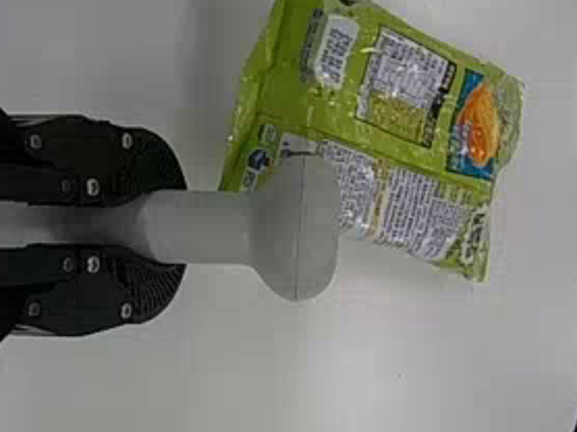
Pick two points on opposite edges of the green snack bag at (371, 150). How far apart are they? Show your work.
Real span ~ 12.8 cm
Edges: (344, 228), (416, 29)
Span in pixels = sqrt((416 - 344)**2 + (228 - 29)**2) = 212 px
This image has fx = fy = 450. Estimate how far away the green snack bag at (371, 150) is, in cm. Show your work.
Depth = focal length * real span / span in pixels = 450 * 12.8 / 212 = 27.2 cm
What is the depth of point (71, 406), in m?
0.264
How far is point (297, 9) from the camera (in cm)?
24.5
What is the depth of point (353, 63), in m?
0.256
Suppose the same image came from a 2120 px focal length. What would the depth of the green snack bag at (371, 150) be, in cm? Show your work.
Depth = focal length * real span / span in pixels = 2120 * 12.8 / 212 = 128.0 cm
